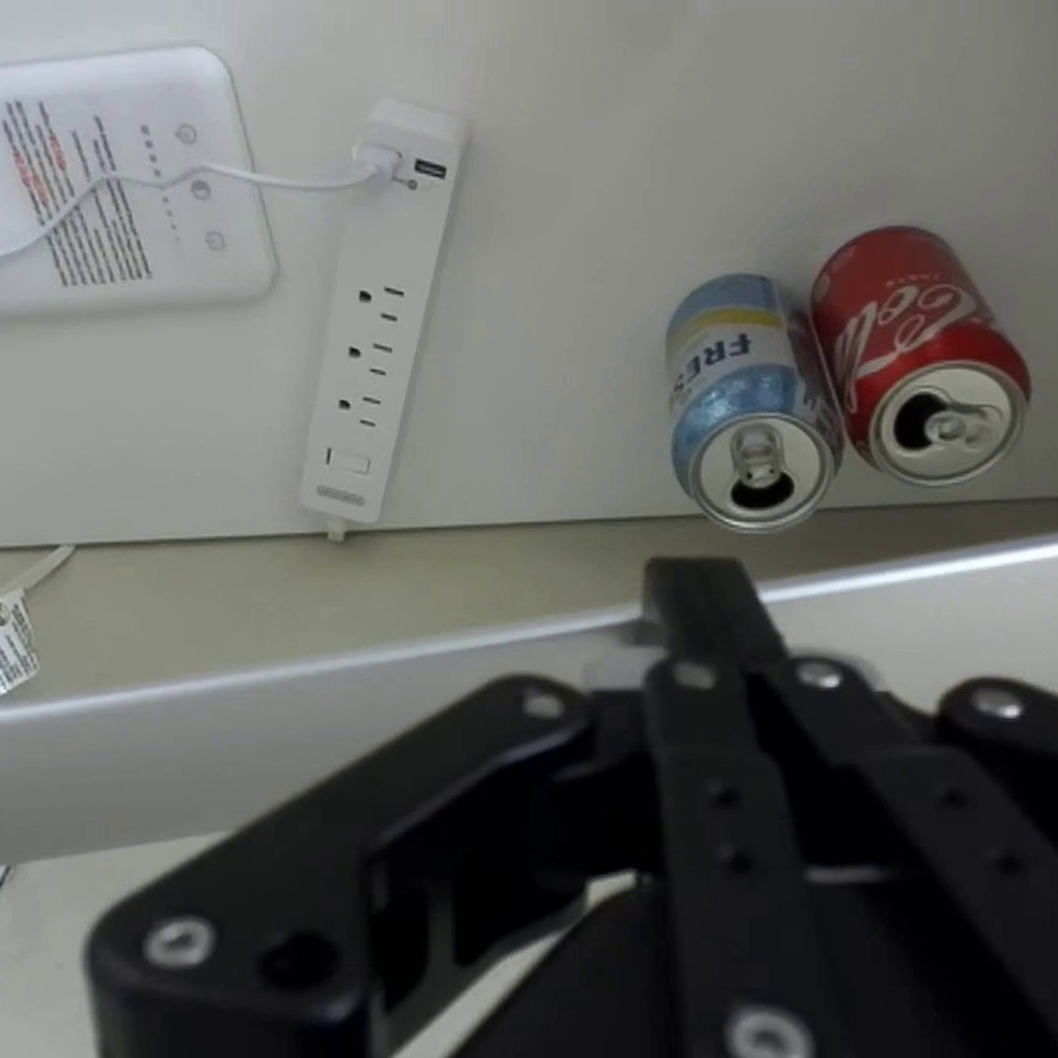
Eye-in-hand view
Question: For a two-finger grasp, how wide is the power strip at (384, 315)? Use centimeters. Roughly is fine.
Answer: 4cm

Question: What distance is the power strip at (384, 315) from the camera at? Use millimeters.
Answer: 491mm

